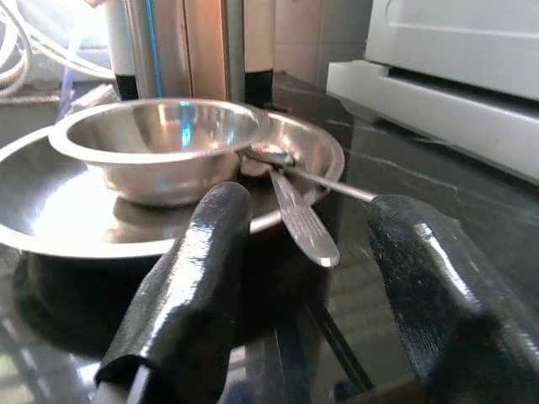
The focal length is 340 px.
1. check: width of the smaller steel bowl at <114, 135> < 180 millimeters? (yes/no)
Yes.
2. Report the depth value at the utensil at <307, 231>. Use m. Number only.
0.133
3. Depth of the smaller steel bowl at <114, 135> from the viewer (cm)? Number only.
22.4
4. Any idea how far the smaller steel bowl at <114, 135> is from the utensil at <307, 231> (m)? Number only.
0.160
